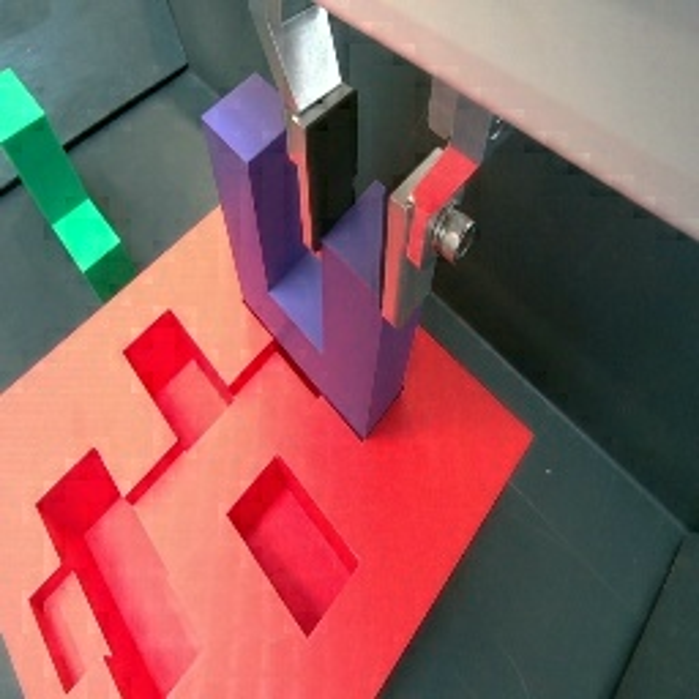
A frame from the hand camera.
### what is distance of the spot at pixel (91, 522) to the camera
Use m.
Roughly 0.252 meters

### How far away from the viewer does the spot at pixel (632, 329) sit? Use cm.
Roughly 23.5 centimeters

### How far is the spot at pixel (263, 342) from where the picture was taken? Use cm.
Roughly 25.1 centimeters

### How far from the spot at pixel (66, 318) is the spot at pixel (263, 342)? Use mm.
Roughly 189 millimeters

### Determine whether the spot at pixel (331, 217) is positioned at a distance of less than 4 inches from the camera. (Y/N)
N

